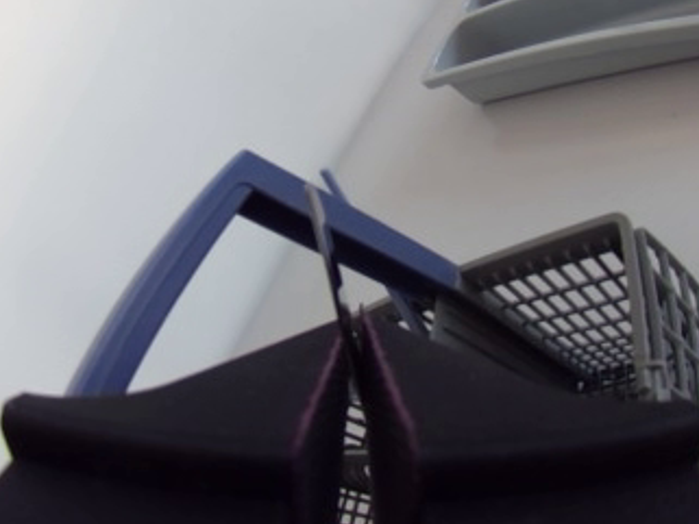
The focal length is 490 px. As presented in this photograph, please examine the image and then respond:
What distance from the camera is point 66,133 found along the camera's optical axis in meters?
0.515

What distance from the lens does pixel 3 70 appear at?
0.463 m

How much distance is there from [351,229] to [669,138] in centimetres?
23.0

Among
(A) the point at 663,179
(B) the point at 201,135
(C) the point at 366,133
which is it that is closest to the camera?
(A) the point at 663,179

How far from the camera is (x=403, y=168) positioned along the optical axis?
51.6 centimetres

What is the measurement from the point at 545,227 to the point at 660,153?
3.63 inches

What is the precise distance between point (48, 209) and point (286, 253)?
0.315 meters

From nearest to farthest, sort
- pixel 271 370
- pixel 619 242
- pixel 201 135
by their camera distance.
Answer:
pixel 271 370 < pixel 619 242 < pixel 201 135

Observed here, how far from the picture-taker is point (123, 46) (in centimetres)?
53.3

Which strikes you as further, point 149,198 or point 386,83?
point 386,83

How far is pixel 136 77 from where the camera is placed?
0.547m

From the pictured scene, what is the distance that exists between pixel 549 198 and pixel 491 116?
0.142m

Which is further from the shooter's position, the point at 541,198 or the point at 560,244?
the point at 541,198

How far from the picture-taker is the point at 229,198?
4.90 inches

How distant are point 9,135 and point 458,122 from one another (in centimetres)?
52.2

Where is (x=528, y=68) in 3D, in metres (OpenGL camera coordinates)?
(0.143, 0.151, -0.352)

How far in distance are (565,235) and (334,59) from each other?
0.604 meters

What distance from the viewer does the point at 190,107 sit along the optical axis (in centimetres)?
58.5

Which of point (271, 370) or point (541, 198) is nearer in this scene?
point (271, 370)

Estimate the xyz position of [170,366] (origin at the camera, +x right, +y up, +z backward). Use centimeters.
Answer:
(-22.9, -14.0, -60.2)

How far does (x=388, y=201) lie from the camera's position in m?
0.504

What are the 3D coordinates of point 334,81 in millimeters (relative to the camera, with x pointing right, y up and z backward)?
(-22, 258, -674)

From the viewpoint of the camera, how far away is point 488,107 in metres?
0.437
